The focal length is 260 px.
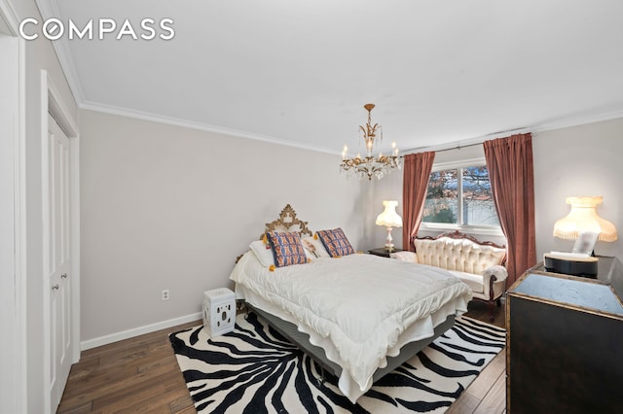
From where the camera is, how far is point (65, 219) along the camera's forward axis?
2.21 m

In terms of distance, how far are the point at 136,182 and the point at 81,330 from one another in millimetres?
1653

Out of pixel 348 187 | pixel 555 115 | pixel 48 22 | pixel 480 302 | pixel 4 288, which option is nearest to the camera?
pixel 4 288

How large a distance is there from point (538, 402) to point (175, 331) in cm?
330

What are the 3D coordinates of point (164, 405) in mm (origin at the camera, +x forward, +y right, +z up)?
(1910, -1102, -1487)

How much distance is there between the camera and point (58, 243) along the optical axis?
198 centimetres

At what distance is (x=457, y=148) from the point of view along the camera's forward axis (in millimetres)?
4348

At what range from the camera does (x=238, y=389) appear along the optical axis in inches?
81.4

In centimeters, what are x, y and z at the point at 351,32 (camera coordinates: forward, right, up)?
(167, 26, 114)

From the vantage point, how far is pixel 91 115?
2738 millimetres

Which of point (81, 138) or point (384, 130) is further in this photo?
point (384, 130)

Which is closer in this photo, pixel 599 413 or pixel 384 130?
pixel 599 413

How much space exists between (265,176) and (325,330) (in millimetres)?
2615

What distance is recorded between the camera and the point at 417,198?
4.77m

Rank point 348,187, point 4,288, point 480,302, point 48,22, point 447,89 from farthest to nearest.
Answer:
point 348,187 → point 480,302 → point 447,89 → point 48,22 → point 4,288

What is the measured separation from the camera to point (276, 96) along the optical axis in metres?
2.61

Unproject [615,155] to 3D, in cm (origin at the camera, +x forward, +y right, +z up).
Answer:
(301, 358, 61)

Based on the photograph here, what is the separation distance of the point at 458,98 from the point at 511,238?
2336 mm

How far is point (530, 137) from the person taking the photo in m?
3.56

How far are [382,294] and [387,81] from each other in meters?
1.88

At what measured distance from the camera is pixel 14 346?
1.06 meters

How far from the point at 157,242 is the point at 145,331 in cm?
105

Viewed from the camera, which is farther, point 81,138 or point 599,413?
point 81,138
